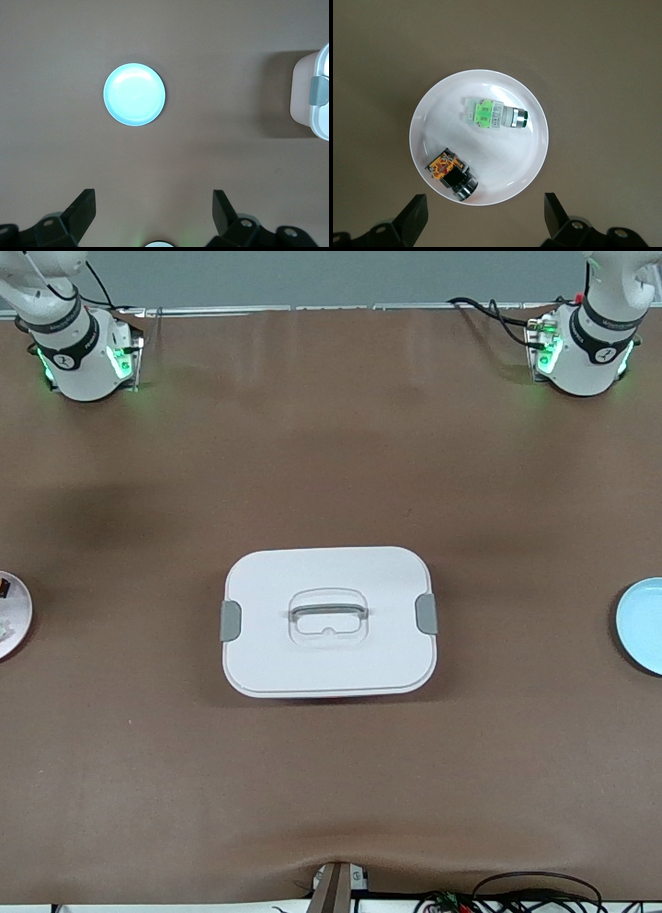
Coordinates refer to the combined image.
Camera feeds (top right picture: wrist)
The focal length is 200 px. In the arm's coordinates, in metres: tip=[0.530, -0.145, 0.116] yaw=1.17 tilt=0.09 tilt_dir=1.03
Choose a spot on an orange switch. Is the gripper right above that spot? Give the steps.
Orange switch: pixel (451, 173)
Going straight down, the gripper lands at: (482, 155)
Offset right in the image: about -0.040 m
Offset up in the image: about -0.015 m
Image right, in the arm's axes = (cos(yaw), sin(yaw)) = (cos(1.17), sin(1.17)) = (0.390, 0.921)
Image up, in the arm's axes = (-sin(yaw), cos(yaw)) = (-0.921, 0.390)
Move = offset right * image right + offset up * image up = -0.040 * (0.390, 0.921) + (-0.015) * (-0.921, 0.390) = (-0.002, -0.043) m
Goal = tip + move = (0.530, -0.145) + (-0.002, -0.043) = (0.528, -0.188) m
Length of the move = sqrt((-0.002)^2 + (-0.043)^2) = 0.043 m
Lined up (within 0.02 m)? 0.043 >= 0.02, so no
